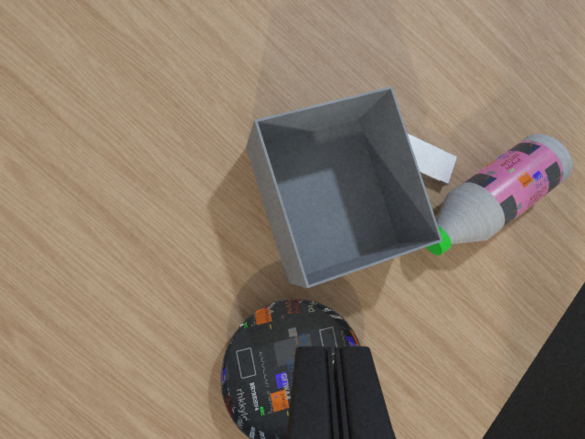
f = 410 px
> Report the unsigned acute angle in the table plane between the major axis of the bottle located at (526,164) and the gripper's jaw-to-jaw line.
34 deg
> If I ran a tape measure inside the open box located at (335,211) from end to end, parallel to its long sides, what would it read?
142 mm
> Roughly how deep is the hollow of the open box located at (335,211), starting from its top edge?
84 mm
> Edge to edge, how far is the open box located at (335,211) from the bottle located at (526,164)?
15 mm
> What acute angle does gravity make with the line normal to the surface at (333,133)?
0 deg
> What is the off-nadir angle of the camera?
13 deg
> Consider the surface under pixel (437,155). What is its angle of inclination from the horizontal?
0 deg
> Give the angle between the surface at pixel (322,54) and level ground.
0 deg
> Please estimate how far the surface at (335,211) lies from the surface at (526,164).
201 mm
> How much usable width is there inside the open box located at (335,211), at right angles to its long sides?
126 mm
